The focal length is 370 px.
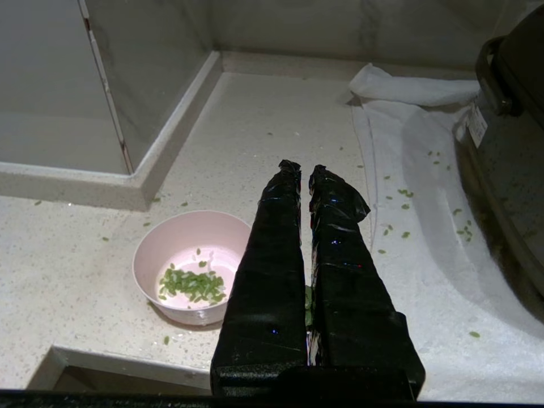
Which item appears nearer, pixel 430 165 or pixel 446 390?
pixel 446 390

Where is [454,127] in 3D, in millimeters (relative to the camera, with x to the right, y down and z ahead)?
(287, -120, 585)

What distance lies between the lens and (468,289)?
0.373m

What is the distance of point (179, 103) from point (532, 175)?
452 mm

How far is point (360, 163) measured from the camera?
0.529 metres

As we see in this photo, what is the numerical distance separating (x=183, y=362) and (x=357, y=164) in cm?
35.0

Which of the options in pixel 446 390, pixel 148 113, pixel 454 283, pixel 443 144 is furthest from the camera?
pixel 443 144

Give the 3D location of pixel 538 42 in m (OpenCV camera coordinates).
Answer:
(0.254, -0.154, 0.358)

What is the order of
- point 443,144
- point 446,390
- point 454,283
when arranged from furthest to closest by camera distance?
point 443,144, point 454,283, point 446,390

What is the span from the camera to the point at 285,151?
54.5 cm

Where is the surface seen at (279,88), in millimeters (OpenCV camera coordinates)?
(14, -215, 692)

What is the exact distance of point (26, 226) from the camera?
421 mm

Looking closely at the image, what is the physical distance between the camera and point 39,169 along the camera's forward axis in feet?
1.417

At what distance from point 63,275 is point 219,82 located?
0.462 meters

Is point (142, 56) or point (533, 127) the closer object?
point (533, 127)

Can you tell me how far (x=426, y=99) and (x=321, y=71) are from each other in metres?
0.206

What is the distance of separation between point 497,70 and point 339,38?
0.349 meters

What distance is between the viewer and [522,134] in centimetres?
35.0

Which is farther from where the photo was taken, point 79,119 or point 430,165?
point 430,165

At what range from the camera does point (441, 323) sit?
1.128 ft

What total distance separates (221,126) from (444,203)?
0.346 meters

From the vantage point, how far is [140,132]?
1.431 feet

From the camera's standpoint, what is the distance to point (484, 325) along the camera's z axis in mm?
343
